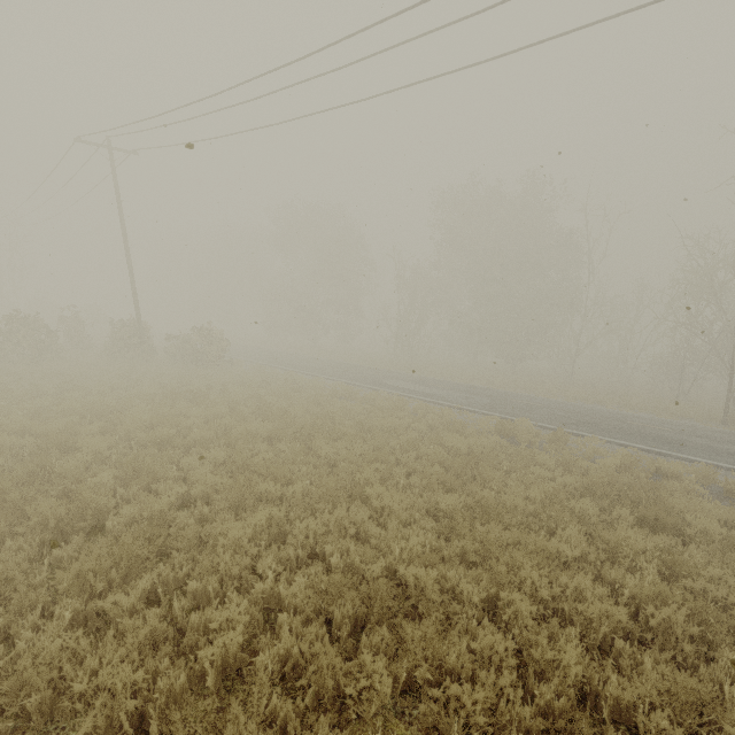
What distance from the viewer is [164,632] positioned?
4211mm

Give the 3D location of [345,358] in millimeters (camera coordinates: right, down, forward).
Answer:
(-2079, -800, 34125)

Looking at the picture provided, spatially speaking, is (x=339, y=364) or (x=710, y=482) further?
(x=339, y=364)

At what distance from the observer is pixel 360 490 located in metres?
7.56

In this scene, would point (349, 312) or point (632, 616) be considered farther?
point (349, 312)

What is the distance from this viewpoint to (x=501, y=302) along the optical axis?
110 ft

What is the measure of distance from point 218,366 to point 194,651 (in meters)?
19.3

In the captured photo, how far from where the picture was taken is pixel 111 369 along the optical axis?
1973 cm

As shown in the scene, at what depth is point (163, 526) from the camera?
19.1 ft

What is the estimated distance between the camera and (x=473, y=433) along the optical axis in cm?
1154

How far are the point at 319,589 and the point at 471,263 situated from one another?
30.7 m

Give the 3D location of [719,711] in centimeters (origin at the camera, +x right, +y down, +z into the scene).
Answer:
(350, 342, 366)

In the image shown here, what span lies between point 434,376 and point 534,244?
53.5ft

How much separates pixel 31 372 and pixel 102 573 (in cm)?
1614

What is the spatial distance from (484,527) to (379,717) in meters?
3.24

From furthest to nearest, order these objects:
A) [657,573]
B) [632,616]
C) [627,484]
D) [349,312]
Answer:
[349,312]
[627,484]
[657,573]
[632,616]

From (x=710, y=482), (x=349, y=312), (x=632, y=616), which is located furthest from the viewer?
(x=349, y=312)

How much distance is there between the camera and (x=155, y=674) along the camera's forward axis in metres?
3.69

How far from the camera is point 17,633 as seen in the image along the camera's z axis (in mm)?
3936

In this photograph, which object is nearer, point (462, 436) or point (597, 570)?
point (597, 570)

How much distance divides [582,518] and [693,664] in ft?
8.91

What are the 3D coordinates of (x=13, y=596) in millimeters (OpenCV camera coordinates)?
(-4109, 2657, 4262)
